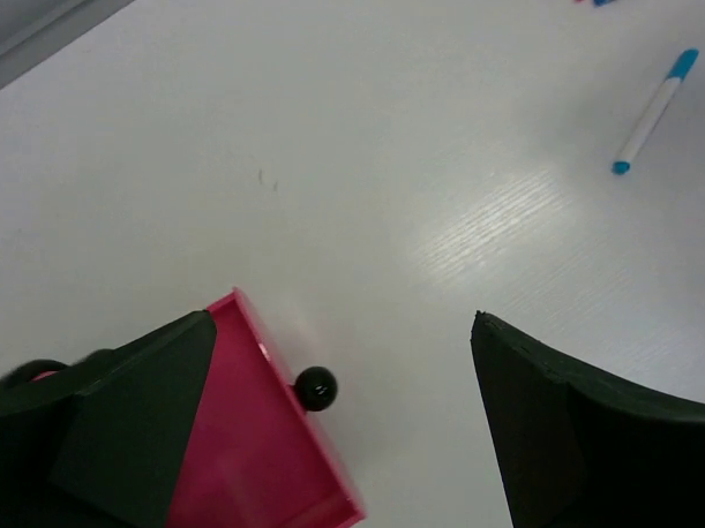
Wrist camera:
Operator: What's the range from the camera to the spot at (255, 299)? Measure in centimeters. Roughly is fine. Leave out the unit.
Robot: 40
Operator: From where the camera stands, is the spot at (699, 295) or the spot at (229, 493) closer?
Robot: spot at (229, 493)
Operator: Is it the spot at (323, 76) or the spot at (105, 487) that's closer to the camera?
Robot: spot at (105, 487)
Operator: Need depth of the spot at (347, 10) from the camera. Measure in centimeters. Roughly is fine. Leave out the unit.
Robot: 41
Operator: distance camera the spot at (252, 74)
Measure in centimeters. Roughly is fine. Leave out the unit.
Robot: 42
